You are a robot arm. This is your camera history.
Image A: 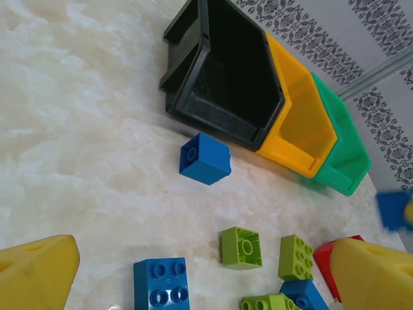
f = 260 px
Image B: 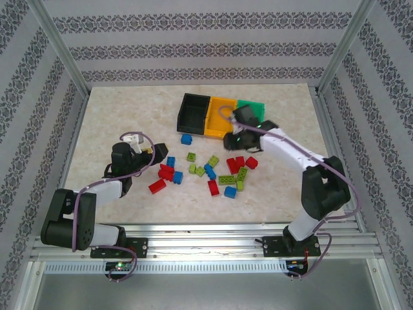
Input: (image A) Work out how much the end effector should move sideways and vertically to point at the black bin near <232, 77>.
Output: Right: 42 millimeters, up: 13 millimeters
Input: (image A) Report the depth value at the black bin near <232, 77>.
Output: 374 millimeters
